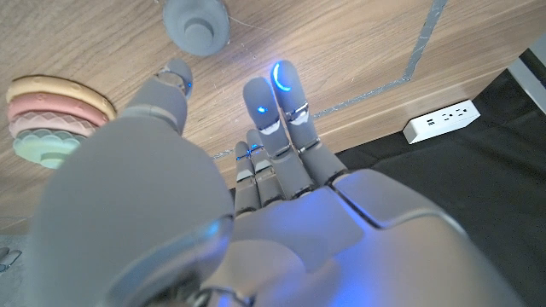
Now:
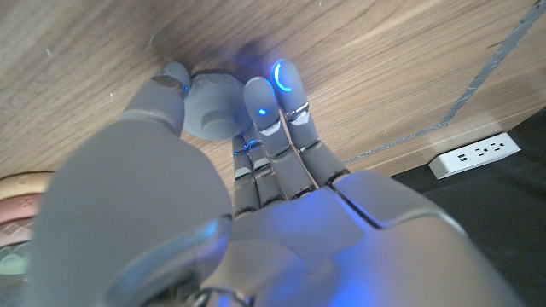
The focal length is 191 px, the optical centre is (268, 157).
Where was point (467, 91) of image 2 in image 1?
[420, 40]
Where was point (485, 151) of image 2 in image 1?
[450, 116]
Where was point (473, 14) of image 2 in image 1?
out of view
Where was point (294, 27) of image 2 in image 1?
out of view
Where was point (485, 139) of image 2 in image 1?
[452, 105]
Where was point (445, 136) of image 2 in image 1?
[413, 95]
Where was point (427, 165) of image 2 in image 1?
[402, 131]
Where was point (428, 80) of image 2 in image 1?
[381, 22]
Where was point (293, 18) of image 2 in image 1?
out of view
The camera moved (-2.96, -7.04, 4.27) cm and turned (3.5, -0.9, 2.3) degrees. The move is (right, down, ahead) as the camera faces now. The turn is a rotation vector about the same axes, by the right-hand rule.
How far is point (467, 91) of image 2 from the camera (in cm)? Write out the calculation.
Same point in image 1: (420, 40)
Lens distortion: small, but non-square pixels can throw off triangulation
Estimated depth ≈ 23.4 cm
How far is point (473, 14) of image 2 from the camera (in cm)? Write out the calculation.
Same point in image 1: out of view, so can't triangulate
Estimated depth ≈ 14.1 cm
